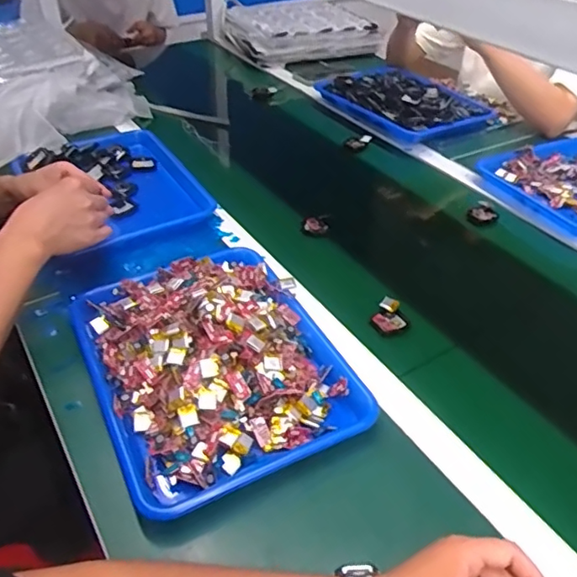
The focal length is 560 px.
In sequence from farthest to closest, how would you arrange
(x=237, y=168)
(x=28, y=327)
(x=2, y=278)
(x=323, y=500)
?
(x=237, y=168), (x=28, y=327), (x=2, y=278), (x=323, y=500)

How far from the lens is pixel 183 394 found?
55.8 centimetres

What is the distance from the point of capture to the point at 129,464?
0.52 meters

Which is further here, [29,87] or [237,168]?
[237,168]

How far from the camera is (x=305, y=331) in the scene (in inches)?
25.23

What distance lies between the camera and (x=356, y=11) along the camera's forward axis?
4.513 feet

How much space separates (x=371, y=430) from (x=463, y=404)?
0.12 meters

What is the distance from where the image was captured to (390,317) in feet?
2.23

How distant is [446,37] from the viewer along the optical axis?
1243 mm

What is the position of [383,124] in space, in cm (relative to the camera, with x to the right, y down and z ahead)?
(17.9, -31.0, 106.3)

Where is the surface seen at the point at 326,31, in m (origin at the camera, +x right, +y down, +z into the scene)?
(0.091, -0.614, 1.340)

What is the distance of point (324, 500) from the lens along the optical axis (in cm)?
53.1

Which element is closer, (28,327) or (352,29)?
(28,327)

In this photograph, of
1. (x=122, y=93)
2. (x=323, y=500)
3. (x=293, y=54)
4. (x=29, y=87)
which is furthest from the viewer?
(x=293, y=54)

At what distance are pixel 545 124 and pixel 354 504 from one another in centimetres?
84.5

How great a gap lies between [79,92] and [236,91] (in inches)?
23.53

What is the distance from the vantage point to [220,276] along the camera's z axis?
67.8cm

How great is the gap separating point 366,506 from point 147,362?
26.1 centimetres

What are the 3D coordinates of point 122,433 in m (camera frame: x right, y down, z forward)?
(-0.162, 0.142, 0.547)

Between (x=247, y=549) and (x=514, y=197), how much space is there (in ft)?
2.18

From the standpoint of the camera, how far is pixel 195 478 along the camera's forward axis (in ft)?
1.69

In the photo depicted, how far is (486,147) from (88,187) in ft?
2.50
